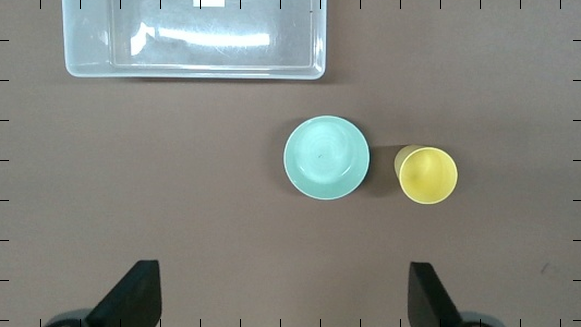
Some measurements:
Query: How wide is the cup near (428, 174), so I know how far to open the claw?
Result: 8.4 centimetres wide.
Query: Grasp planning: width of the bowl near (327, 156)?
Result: The bowl near (327, 156): about 12.5 centimetres.
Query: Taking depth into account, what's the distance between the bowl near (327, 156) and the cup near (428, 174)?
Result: Roughly 15.0 centimetres in a straight line.
